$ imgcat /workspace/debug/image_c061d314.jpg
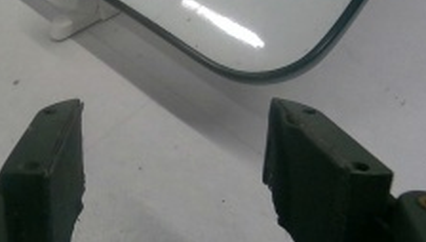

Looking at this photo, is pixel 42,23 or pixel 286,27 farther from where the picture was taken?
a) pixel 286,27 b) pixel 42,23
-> b
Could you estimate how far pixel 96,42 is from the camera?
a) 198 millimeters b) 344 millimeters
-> a
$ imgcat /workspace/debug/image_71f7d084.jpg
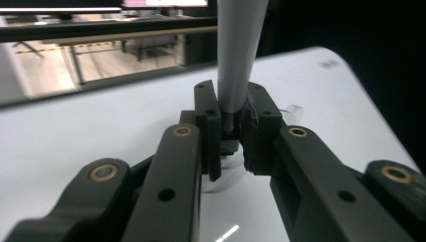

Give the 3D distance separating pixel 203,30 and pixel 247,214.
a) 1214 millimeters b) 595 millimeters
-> a
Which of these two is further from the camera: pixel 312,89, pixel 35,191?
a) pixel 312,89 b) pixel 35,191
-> a
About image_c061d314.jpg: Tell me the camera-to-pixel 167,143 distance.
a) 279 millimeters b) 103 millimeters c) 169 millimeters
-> c
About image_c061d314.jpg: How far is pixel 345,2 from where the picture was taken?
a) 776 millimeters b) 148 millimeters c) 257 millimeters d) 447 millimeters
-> b
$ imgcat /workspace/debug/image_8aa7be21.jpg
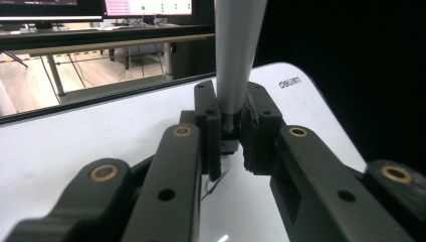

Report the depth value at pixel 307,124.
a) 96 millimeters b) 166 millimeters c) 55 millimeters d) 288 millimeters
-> b
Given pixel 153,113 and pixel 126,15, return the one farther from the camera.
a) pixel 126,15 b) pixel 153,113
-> a
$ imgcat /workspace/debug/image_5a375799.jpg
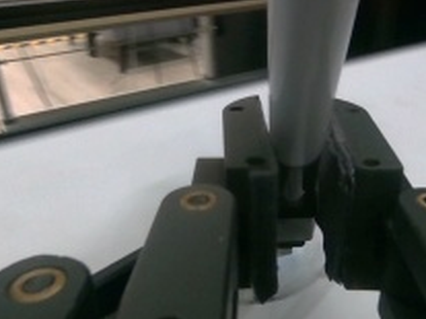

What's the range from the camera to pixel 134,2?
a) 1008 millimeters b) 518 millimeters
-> a
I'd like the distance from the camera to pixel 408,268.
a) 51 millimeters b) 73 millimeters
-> b
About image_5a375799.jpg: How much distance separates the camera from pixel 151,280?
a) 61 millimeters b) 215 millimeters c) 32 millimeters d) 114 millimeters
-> a
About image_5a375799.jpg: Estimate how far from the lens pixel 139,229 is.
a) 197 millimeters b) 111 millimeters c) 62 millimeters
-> b
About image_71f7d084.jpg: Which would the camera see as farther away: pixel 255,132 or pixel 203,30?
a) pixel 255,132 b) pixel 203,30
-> b
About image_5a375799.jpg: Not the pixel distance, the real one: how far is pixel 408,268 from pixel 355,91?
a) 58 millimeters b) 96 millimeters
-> b
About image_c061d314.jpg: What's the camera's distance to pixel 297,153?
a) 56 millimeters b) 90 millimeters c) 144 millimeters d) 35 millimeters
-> b
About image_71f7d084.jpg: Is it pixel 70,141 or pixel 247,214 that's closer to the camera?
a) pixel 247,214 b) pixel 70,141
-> b
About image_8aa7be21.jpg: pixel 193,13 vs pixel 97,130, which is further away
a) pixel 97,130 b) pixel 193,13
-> b
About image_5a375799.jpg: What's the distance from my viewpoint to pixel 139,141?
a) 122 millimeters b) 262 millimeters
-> a
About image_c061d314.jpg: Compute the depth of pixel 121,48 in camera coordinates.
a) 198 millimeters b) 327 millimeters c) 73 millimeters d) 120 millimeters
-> a
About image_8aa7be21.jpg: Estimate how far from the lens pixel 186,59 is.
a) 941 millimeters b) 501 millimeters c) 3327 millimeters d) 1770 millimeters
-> d
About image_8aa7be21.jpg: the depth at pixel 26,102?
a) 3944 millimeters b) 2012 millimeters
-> b
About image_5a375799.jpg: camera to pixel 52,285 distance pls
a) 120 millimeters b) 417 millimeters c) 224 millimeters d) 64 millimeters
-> d
